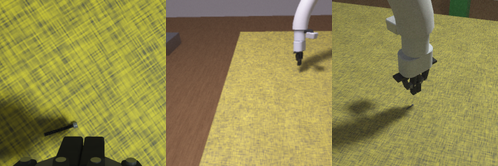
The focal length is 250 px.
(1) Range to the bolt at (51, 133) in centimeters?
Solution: 17.3
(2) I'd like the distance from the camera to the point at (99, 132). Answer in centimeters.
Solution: 18.0
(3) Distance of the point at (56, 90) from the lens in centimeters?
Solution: 17.7
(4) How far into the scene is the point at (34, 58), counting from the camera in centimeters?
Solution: 17.6
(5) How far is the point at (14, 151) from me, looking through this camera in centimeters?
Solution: 17.3
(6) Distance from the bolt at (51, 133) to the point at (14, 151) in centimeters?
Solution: 2.8
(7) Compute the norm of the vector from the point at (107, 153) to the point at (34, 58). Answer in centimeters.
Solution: 8.6
